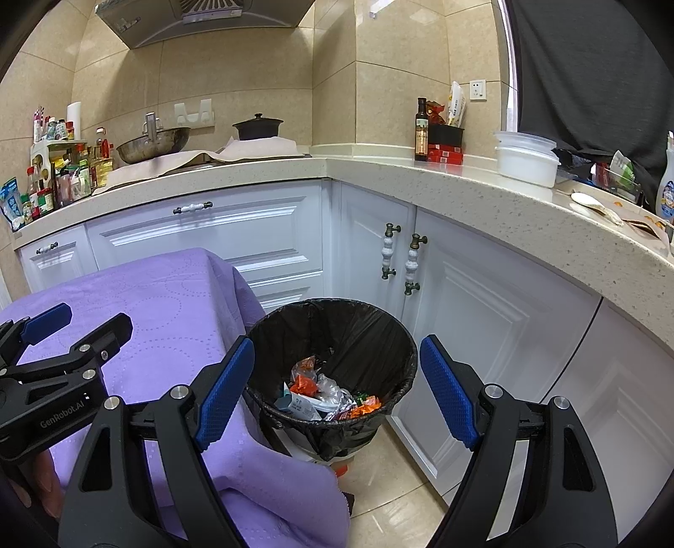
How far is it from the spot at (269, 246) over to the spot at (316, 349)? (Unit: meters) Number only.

0.400

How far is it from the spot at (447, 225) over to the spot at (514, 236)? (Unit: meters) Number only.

0.145

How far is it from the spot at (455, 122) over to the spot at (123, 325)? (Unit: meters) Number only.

1.072

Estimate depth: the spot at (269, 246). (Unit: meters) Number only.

0.790

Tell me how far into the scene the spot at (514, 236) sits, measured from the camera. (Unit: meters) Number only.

0.236

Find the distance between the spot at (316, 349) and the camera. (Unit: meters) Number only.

0.518

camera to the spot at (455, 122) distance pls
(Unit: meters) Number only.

0.793

